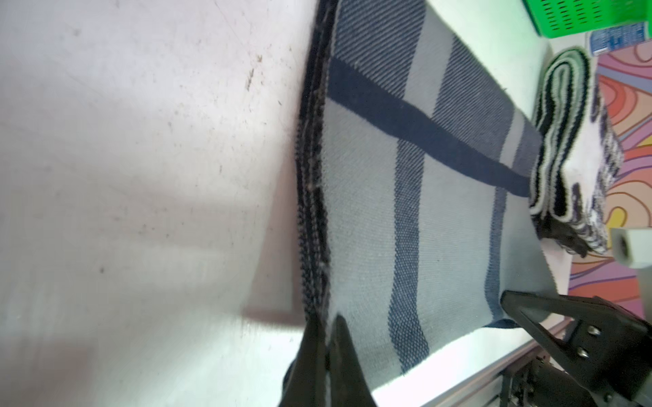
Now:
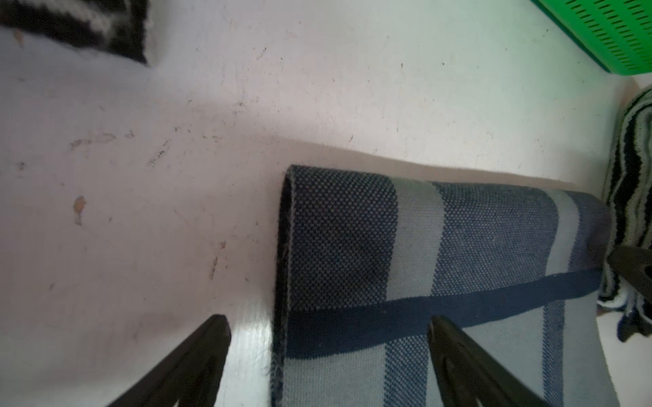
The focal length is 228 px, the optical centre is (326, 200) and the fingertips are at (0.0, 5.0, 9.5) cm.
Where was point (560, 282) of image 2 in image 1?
[506, 174]
